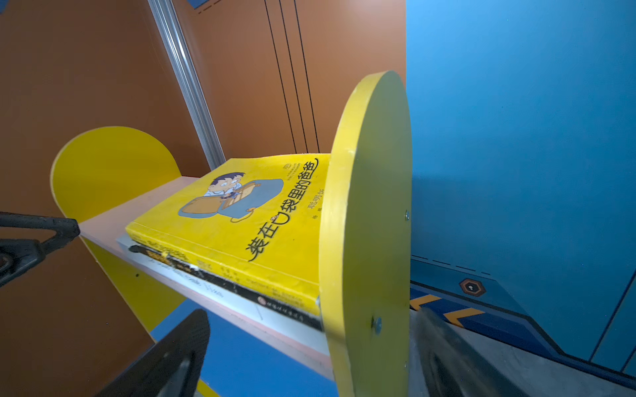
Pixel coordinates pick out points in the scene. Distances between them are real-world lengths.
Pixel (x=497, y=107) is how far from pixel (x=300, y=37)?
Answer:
37.0 centimeters.
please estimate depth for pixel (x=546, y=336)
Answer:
43.9 centimeters.
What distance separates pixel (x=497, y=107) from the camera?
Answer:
33.7 centimeters.
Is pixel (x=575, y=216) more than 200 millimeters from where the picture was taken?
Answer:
Yes.
